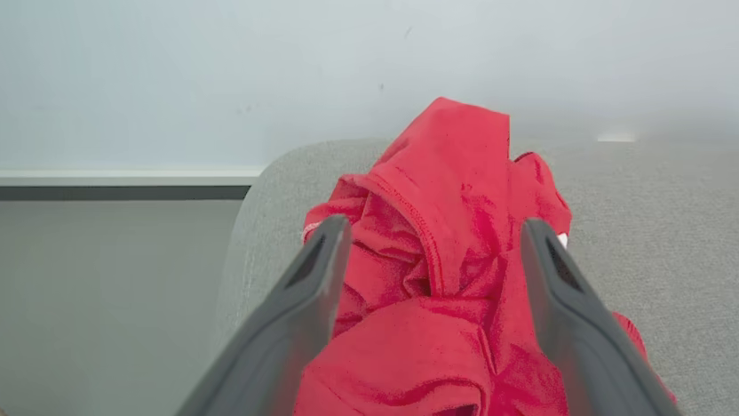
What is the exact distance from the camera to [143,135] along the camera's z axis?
0.685 m

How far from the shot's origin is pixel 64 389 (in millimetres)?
579

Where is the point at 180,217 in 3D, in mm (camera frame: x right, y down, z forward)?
(-294, 14, 737)

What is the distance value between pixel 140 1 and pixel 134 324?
417mm

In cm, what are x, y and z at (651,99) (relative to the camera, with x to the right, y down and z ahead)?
(40.9, -16.0, 57.4)

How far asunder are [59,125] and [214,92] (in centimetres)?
24.0

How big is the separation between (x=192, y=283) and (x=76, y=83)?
31.3cm

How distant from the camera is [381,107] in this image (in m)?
0.613

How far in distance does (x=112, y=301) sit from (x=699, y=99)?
0.892 metres

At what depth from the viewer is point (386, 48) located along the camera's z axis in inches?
21.77

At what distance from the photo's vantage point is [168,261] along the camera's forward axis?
703 millimetres

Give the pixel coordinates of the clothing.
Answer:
[441,326]

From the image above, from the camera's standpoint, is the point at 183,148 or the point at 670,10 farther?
the point at 183,148

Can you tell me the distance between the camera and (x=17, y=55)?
62.3cm

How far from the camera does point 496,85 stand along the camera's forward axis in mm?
576

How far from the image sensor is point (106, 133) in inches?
26.99

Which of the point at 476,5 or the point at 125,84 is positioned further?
the point at 125,84

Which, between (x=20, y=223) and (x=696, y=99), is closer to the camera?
(x=696, y=99)
